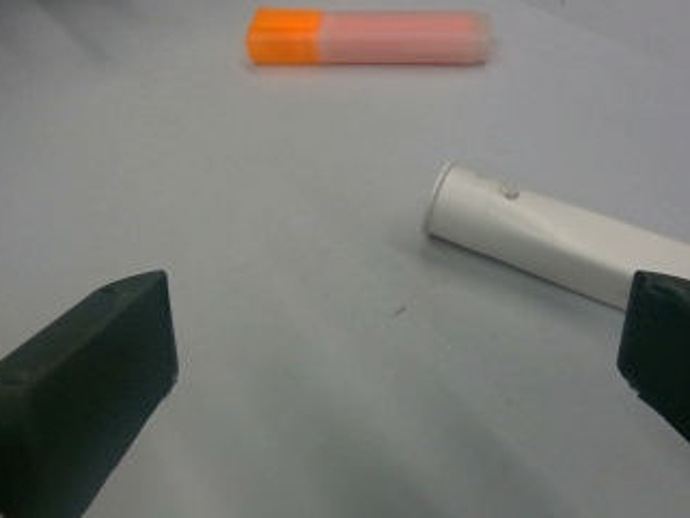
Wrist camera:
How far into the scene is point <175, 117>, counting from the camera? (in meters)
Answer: Roughly 0.219 m.
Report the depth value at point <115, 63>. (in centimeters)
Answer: It's about 24.9 cm away.
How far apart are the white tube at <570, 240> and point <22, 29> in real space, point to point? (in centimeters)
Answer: That's roughly 31.9 cm.
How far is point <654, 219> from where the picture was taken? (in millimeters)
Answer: Roughly 163 mm from the viewpoint.
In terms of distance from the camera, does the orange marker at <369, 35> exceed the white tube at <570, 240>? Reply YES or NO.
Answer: YES.
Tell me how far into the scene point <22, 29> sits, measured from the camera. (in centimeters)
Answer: 27.7 cm, roughly.
